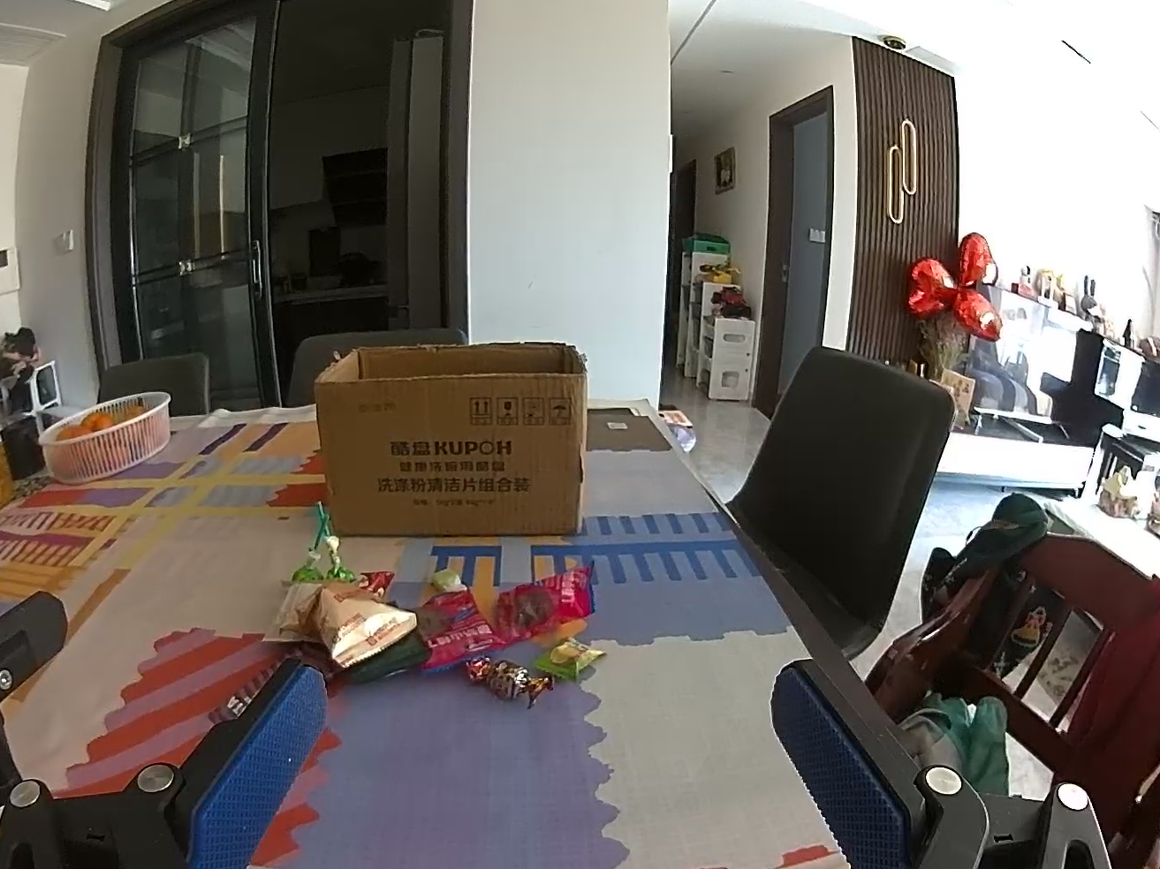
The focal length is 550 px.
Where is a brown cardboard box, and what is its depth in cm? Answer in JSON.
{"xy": [435, 441], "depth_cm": 44.9}
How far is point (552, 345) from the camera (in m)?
0.560
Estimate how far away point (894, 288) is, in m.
2.167
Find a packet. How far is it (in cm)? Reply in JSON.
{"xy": [534, 608], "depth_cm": 36.9}
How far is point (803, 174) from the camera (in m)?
2.826
